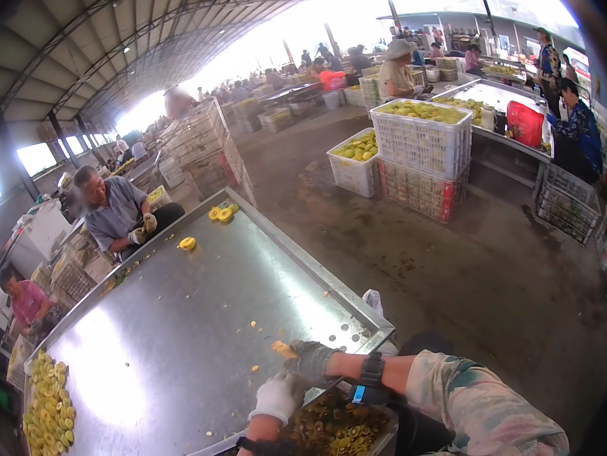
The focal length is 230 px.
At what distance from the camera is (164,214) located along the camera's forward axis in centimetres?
119.1

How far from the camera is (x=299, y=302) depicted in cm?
60.7

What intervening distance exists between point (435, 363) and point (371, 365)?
0.366 feet

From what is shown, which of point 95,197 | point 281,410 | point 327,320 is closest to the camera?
point 281,410

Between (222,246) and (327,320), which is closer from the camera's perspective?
(327,320)

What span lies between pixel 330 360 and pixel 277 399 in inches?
4.87

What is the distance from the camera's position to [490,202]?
1.026 m

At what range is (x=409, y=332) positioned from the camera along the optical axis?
754mm

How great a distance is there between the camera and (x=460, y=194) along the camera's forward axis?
1039 millimetres

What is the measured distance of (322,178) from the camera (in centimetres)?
164.1

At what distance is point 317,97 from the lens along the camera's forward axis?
8.411 feet

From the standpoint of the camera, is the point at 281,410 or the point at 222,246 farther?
the point at 222,246

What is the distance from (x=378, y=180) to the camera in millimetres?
1343

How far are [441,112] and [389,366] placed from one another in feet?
3.469

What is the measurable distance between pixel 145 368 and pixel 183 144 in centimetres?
121.7

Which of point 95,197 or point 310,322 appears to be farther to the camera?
point 95,197

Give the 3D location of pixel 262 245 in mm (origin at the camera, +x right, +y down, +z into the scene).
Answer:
(-148, 64, 837)

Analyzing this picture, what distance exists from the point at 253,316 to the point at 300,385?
0.274 metres

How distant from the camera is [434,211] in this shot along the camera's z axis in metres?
1.118

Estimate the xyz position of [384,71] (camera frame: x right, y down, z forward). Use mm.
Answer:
(598, -1115, 1321)

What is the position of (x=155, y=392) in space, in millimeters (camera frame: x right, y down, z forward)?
(-429, 487, 451)

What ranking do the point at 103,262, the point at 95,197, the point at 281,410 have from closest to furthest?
the point at 281,410, the point at 95,197, the point at 103,262

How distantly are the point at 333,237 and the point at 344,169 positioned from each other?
0.435m
